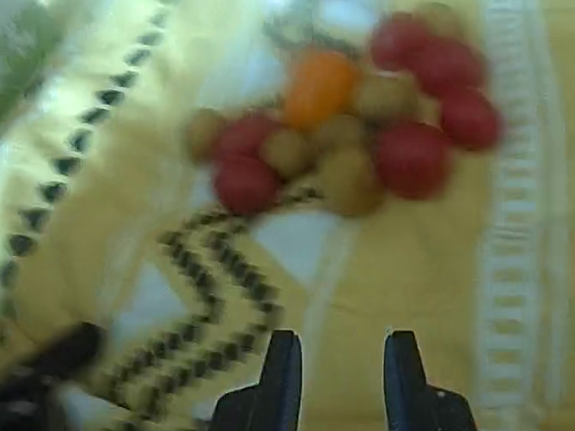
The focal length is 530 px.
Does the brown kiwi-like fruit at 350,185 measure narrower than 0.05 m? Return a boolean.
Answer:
true
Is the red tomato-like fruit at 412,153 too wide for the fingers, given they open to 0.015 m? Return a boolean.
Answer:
true
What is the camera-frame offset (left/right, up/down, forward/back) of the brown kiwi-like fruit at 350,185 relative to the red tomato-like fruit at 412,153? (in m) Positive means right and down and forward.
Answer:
(-0.022, 0.011, 0.006)
